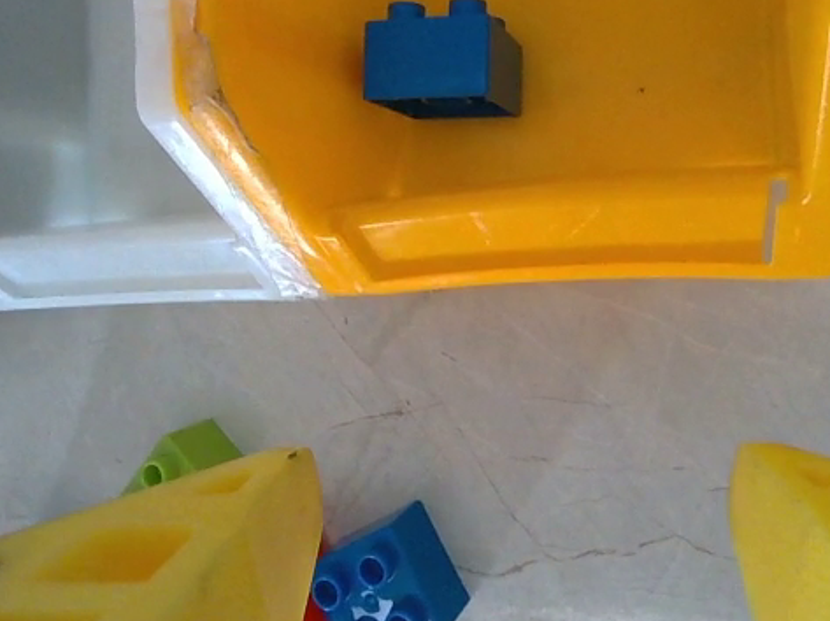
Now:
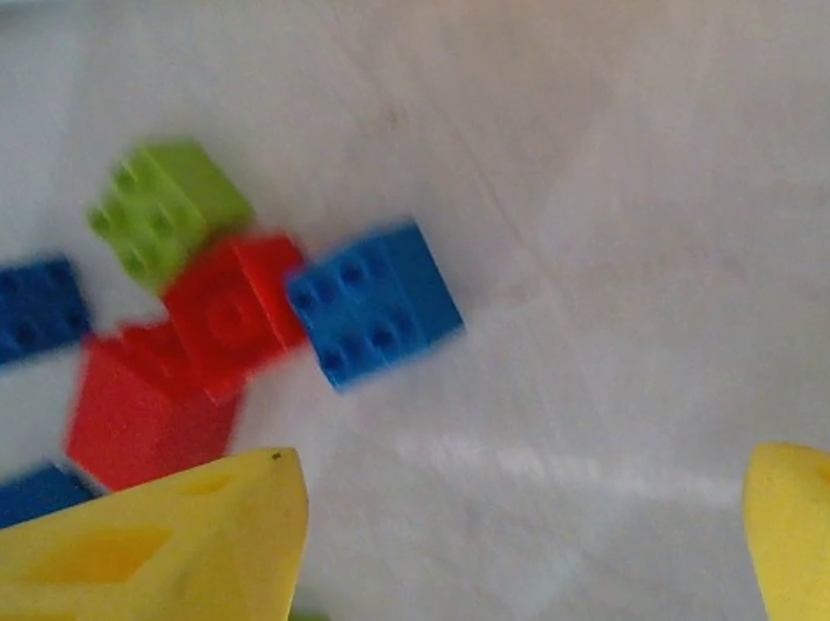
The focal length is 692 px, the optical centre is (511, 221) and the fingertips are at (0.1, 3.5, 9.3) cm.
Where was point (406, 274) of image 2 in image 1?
[416, 559]
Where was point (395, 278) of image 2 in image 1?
[406, 564]
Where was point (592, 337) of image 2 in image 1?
[585, 609]
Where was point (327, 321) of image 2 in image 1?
[345, 610]
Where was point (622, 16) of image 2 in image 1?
[594, 338]
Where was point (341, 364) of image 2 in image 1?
out of view
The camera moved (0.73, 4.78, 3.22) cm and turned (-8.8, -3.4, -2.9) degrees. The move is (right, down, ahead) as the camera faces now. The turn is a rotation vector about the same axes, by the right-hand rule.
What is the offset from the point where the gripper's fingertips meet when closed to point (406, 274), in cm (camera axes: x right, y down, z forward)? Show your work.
Match in image 1: (416, 559)
Lens distortion: small
With the camera's turn undone = (416, 559) rotated by (8.8, 3.4, 2.9) degrees = (449, 430)
Disparity in y = 430 - 274 = 156 px
Pixels from centre = 430 - 221 = 209 px
Depth = (focal length * move down - pixels from centre * move ahead) / disparity = (692 * 4.78 - 209 * 3.22) / 156 = (3307.76 - 672.98) / 156 = 2634.78 / 156 = 16.9 cm
Right of the camera = (x - centre x) * depth / focal length = (406 - 511) * 16.9 / 692 = -2.6 cm
Down from the camera = (y - centre y) * depth / focal length = (274 - 221) * 16.9 / 692 = 1.3 cm
Offset = (right, down, depth) - fingertips = (-2.6, 1.3, 16.9) - (0.1, 3.5, 9.3) = (-2.7, -2.2, 7.6) cm
Would the fingertips close on that exact spot? no
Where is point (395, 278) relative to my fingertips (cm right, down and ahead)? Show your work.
Match in image 1: (406, 564)
Lens distortion: small
With the camera's turn undone = (406, 564) rotated by (8.8, 3.4, 2.9) degrees = (439, 434)
Disparity in y = 434 - 278 = 156 px
Pixels from centre = 434 - 221 = 213 px
Depth = (focal length * move down - pixels from centre * move ahead) / disparity = (692 * 4.78 - 213 * 3.22) / 156 = (3307.76 - 685.86) / 156 = 2621.9 / 156 = 16.8 cm
Right of the camera = (x - centre x) * depth / focal length = (395 - 511) * 16.8 / 692 = -2.8 cm
Down from the camera = (y - centre y) * depth / focal length = (278 - 221) * 16.8 / 692 = 1.4 cm
Offset = (right, down, depth) - fingertips = (-2.8, 1.4, 16.8) - (0.1, 3.5, 9.3) = (-2.9, -2.1, 7.5) cm
Would the fingertips close on that exact spot? no
